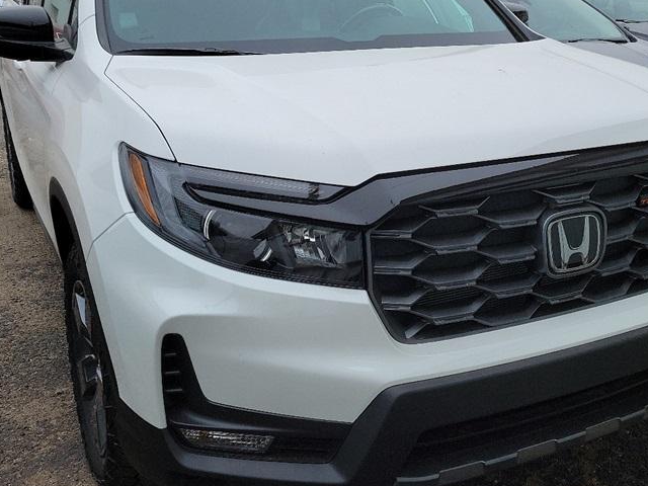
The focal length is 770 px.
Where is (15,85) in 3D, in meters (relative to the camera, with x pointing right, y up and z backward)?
(-1.48, 0.76, -3.73)

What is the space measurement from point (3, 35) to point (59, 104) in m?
0.30

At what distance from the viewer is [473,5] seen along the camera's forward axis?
3.22m

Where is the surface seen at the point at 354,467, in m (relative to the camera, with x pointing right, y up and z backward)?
(0.07, -0.51, -1.79)

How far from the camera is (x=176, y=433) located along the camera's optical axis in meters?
1.86

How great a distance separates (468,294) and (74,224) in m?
1.15

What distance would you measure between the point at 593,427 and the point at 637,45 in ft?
16.3

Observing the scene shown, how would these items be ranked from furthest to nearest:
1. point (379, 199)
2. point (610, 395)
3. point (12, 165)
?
point (12, 165)
point (610, 395)
point (379, 199)

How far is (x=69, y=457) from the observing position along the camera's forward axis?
106 inches

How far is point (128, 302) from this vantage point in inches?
72.9

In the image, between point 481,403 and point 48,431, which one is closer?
point 481,403

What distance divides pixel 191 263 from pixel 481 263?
2.24 feet

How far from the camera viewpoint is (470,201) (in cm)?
180

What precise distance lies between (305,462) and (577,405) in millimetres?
733

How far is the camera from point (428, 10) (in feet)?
10.2

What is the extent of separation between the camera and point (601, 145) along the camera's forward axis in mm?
1935

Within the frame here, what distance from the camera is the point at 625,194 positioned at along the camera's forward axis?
78.4 inches

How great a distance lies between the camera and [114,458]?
2214 mm

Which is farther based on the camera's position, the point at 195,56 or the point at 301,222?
the point at 195,56

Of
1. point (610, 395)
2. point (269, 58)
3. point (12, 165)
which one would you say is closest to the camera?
point (610, 395)

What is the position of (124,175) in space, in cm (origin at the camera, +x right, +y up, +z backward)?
(-50, 17, -193)

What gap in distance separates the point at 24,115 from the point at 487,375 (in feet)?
8.23

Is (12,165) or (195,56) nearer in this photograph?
(195,56)
